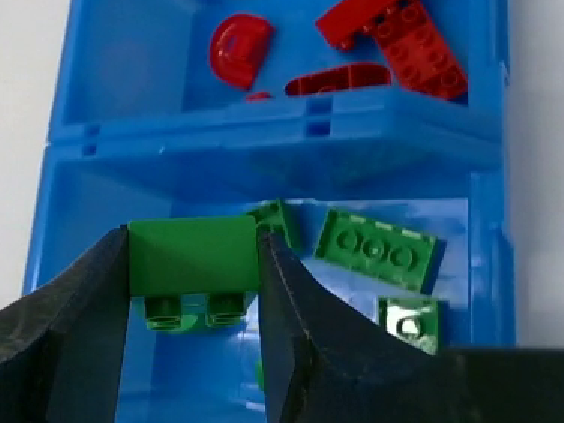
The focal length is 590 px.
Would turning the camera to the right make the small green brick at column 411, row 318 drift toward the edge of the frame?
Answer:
no
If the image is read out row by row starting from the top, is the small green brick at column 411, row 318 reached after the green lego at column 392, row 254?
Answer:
yes
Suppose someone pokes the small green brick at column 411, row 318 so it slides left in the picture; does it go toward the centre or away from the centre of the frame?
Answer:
toward the centre
